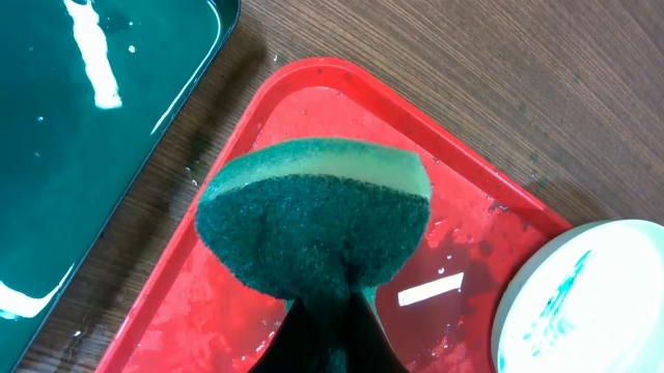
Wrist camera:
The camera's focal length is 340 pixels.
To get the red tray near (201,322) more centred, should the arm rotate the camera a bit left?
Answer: yes
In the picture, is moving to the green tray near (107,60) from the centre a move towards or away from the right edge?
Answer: away from
